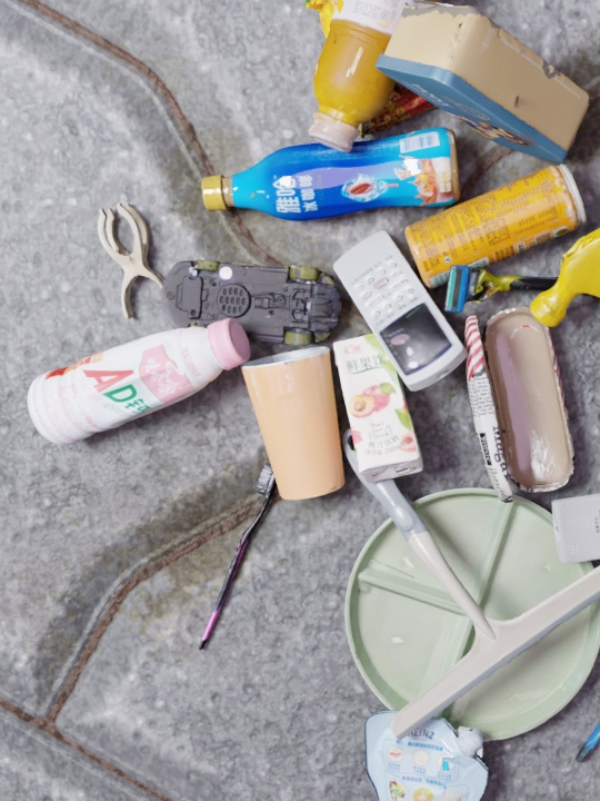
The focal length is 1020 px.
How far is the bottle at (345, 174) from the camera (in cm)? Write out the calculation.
Edges: (200, 190), (458, 166)
Real span: about 22.0 cm
Span in pixels = sqrt((458 - 200)^2 + (190 - 166)^2) = 259 px
Distance from the camera = focal length * real span / span in pixels = 1020 * 22.0 / 259 = 86.6 cm
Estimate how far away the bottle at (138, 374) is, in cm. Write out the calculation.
Edges: (30, 419), (248, 337)
Real span: about 20.1 cm
Span in pixels = sqrt((248 - 30)^2 + (419 - 337)^2) = 233 px
Distance from the camera = focal length * real span / span in pixels = 1020 * 20.1 / 233 = 88.0 cm
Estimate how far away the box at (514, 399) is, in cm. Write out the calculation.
Edges: (501, 311), (533, 492)
Real span: about 15.6 cm
Span in pixels = sqrt((533 - 501)^2 + (492 - 311)^2) = 184 px
Distance from the camera = focal length * real span / span in pixels = 1020 * 15.6 / 184 = 86.5 cm
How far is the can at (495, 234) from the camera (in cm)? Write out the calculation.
Edges: (413, 260), (579, 192)
Real span: about 15.3 cm
Span in pixels = sqrt((579 - 413)^2 + (260 - 192)^2) = 179 px
Distance from the camera = focal length * real span / span in pixels = 1020 * 15.3 / 179 = 87.2 cm
